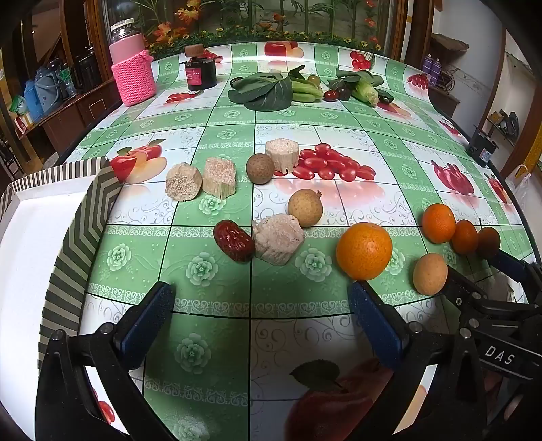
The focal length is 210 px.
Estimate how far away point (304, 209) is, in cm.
12.5
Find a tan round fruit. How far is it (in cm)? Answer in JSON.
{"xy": [429, 274], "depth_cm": 9.6}
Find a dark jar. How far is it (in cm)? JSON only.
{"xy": [200, 71], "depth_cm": 28.7}
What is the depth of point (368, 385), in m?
0.075
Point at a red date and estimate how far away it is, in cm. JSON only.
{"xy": [234, 241], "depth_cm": 11.6}
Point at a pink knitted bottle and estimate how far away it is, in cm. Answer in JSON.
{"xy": [132, 73], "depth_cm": 25.5}
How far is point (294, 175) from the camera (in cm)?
16.9
